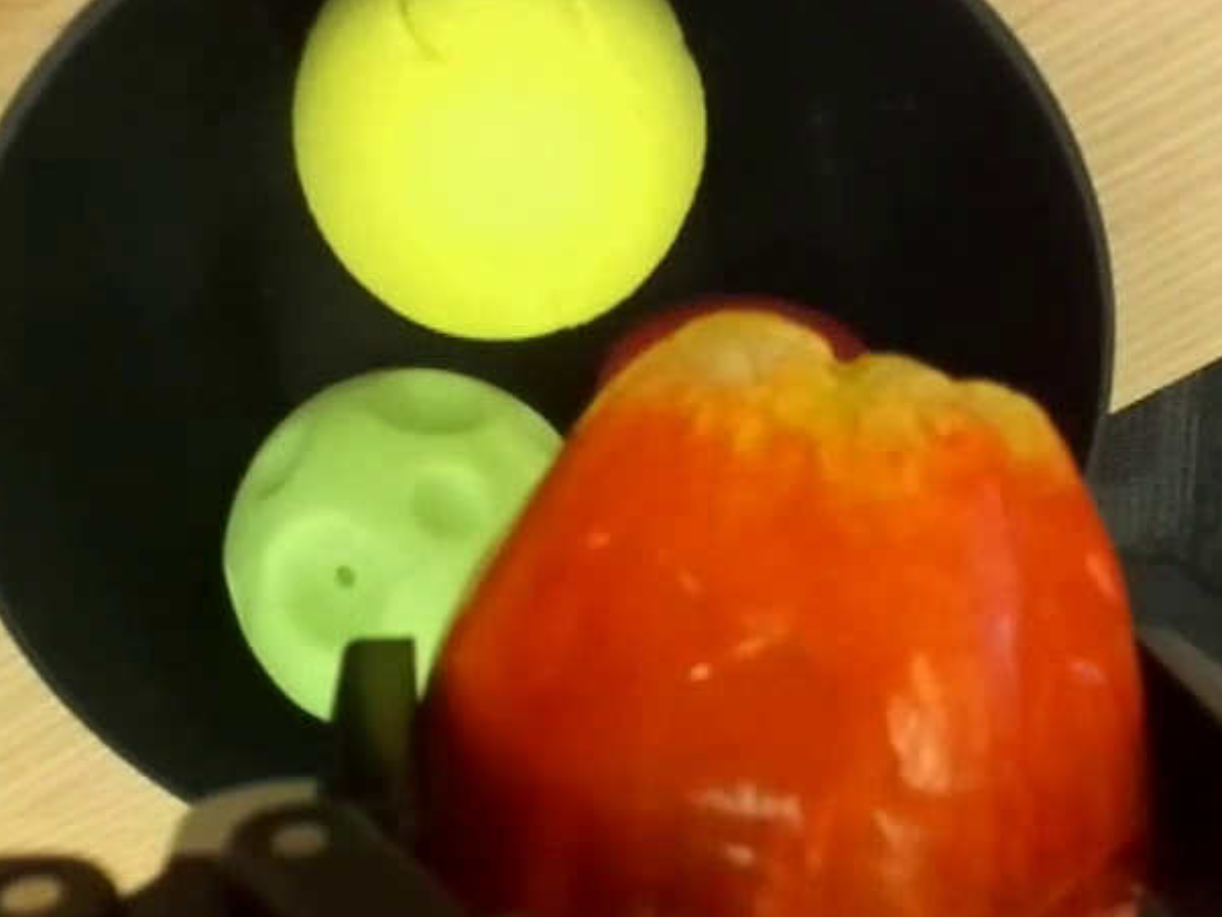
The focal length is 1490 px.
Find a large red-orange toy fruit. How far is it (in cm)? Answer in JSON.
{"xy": [783, 737], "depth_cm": 12.2}
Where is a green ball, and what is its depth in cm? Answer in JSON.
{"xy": [387, 486], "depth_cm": 23.4}
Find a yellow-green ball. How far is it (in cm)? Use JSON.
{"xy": [495, 96], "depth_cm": 19.8}
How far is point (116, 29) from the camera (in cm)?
19.6
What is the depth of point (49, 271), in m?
0.22
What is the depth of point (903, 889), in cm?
12.2
